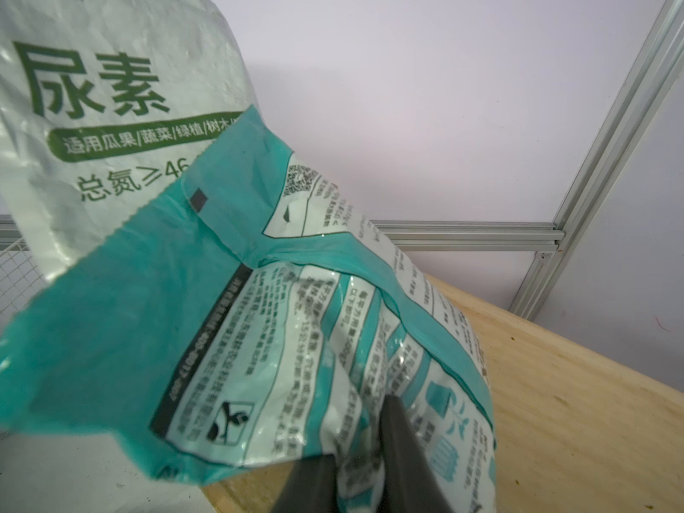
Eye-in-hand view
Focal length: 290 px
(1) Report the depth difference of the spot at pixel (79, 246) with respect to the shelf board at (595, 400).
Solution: -7.4 centimeters
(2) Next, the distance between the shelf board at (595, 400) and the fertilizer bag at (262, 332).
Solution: 21.5 centimeters
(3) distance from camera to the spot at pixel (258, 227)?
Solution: 12.4 centimeters
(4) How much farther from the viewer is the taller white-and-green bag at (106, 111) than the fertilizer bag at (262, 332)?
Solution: 2.4 centimeters
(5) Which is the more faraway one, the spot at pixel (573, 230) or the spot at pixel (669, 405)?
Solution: The spot at pixel (573, 230)
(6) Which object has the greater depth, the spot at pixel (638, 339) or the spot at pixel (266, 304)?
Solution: The spot at pixel (638, 339)
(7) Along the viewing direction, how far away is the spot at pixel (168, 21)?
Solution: 12.9 centimeters
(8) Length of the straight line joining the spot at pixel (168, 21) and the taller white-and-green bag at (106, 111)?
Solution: 4.8 centimeters
